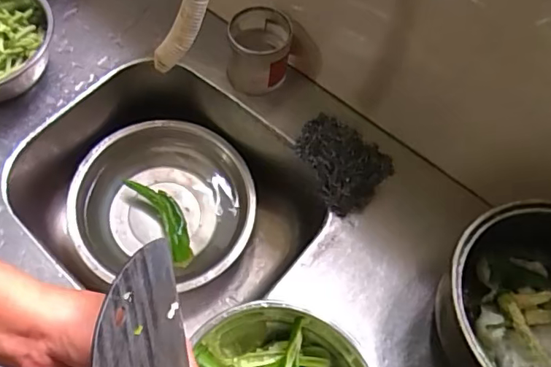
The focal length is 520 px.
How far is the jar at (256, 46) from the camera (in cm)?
71.0
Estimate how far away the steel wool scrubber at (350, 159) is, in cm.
63.7
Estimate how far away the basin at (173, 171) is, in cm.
76.7
